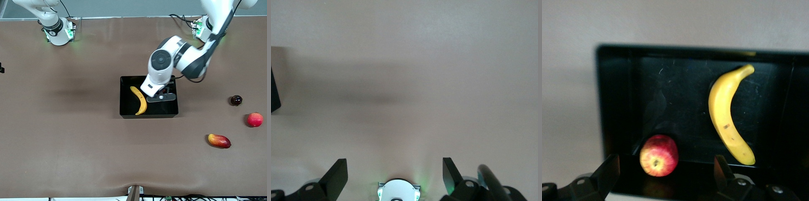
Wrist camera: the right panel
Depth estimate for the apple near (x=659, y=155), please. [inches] 11.0 in
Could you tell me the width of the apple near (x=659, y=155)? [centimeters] 7.1 cm
